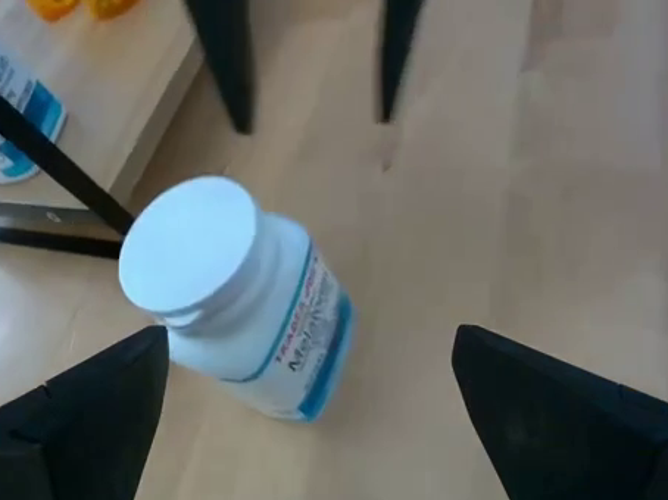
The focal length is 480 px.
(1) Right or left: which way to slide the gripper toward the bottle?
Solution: left
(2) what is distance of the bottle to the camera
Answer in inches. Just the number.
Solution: 4.4
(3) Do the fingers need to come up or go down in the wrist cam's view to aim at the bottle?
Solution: up
